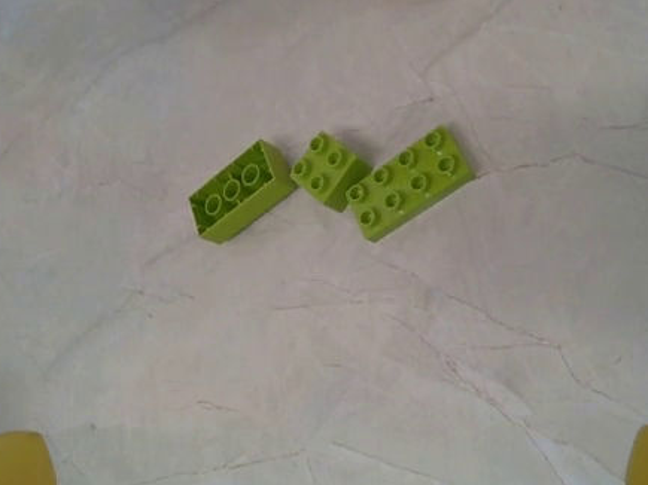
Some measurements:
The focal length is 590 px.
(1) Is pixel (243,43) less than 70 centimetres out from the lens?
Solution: Yes.
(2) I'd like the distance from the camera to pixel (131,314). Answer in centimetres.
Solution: 40.9
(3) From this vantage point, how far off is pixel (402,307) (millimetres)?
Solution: 293
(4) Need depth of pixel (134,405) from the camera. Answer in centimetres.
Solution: 38.7
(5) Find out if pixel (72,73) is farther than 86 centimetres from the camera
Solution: No.
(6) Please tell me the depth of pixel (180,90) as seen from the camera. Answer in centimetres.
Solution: 43.7
